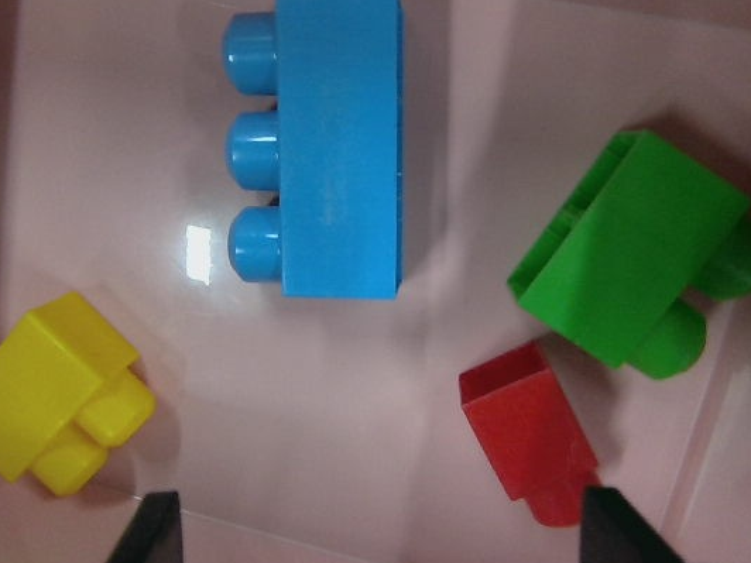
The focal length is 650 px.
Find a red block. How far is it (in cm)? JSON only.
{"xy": [518, 412], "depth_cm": 21.4}
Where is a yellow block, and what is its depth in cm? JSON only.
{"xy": [54, 398], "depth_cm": 24.2}
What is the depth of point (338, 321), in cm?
24.9
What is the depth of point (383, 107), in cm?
19.8
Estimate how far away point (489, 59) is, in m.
0.222
